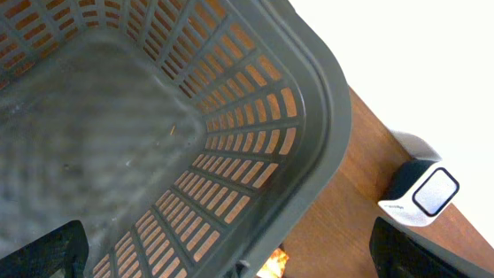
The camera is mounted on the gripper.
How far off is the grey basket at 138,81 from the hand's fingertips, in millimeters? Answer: 363 mm
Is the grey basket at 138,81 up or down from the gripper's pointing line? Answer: down
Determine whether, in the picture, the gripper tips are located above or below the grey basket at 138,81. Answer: below
